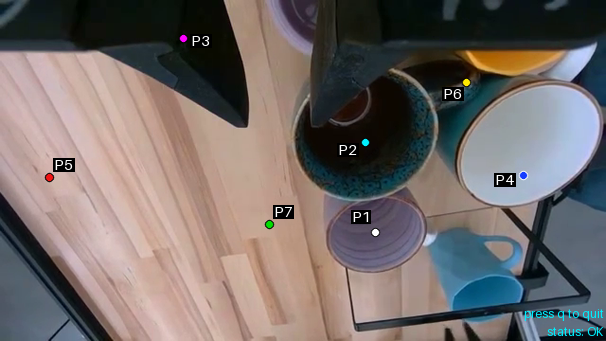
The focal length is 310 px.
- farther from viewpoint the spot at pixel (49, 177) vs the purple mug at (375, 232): The spot at pixel (49, 177).
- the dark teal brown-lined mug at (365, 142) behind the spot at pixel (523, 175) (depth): 66 mm.
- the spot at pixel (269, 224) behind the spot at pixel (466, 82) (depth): 234 mm.
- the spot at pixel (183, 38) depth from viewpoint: 62 mm.
